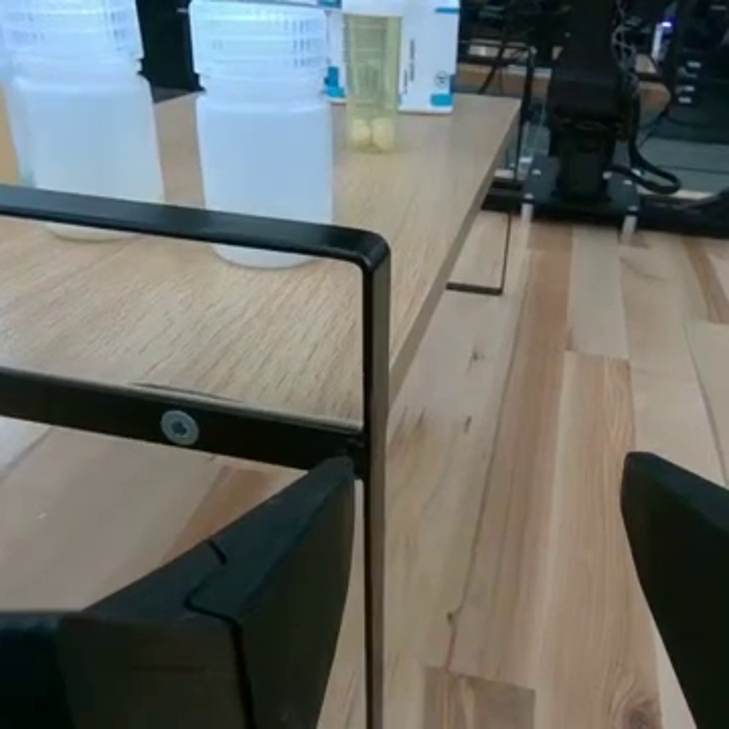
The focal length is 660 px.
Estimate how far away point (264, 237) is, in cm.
10.0
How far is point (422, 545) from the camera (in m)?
0.292
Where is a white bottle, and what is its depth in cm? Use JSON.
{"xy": [256, 41], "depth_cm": 14.3}
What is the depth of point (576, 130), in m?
0.663
